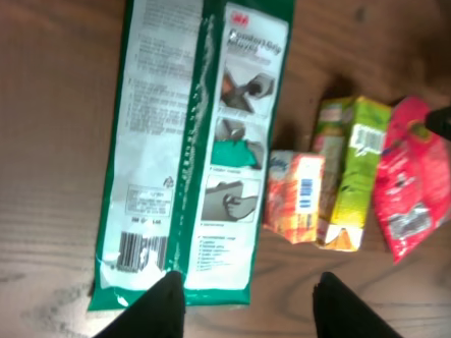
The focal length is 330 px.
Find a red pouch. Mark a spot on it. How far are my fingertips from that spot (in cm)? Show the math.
Where the fingertips would meet: pixel (243, 289), depth: about 9.5 cm
Red pouch: pixel (412, 190), depth: about 36.4 cm
Ahead = object depth - fingertip depth = 36.4 - 9.5 = 26.9 cm
Right of the fingertips: about 18.4 cm
Down from the fingertips: about -1.3 cm
Distance = sqrt(ahead^2 + right^2 + down^2) = sqrt(26.9^2 + 18.4^2 + (-1.3)^2) = 32.6 cm
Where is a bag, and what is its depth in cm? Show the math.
Location: (207, 36)
Edges: (112, 139), (266, 158)
Size in the image = sqrt((266 - 112)^2 + (158 - 139)^2) = 155 px
Actual size: about 12.9 cm
Depth = focal length * actual size / size in the image = 330 * 12.9 / 155 = 27.5 cm
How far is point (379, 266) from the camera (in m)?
0.385
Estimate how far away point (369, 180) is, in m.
0.286
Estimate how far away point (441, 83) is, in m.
0.390
